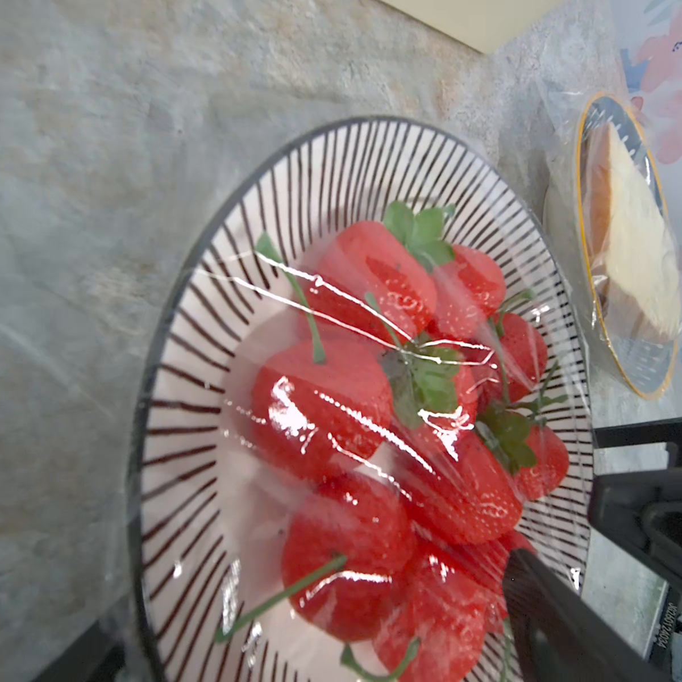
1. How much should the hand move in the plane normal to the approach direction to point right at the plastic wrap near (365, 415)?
right by 3 mm; up by 31 mm
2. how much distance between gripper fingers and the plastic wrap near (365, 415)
35 mm
